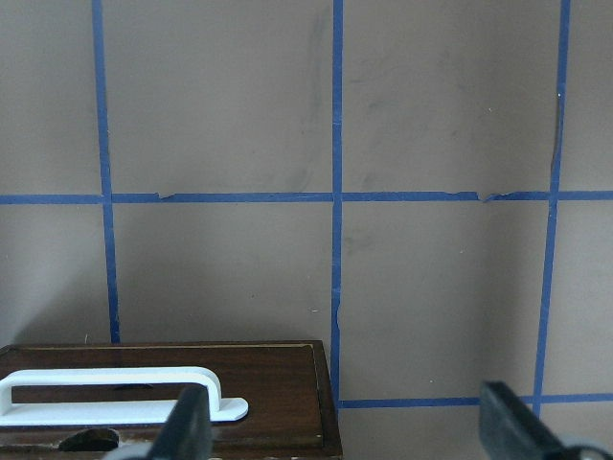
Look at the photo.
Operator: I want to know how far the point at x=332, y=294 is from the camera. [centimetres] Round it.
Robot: 49 cm.
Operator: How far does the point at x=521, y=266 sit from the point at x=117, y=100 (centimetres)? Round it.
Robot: 47 cm.
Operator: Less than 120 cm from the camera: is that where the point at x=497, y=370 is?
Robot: Yes.
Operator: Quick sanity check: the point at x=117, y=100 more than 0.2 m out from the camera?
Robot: Yes.
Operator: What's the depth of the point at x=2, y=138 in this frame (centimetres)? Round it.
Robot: 46 cm.
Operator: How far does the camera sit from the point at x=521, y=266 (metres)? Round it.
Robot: 0.50 m.
